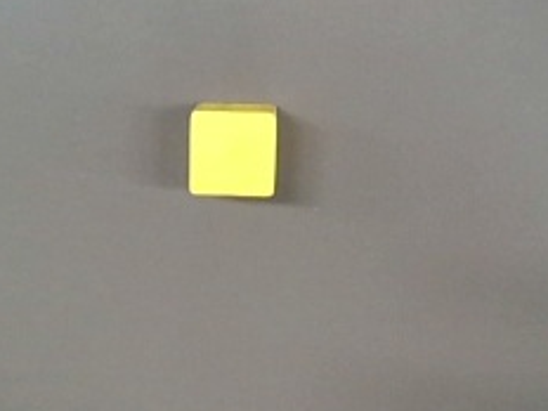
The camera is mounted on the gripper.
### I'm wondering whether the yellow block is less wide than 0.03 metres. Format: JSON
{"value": false}

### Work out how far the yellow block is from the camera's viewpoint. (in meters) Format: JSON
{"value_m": 0.528}

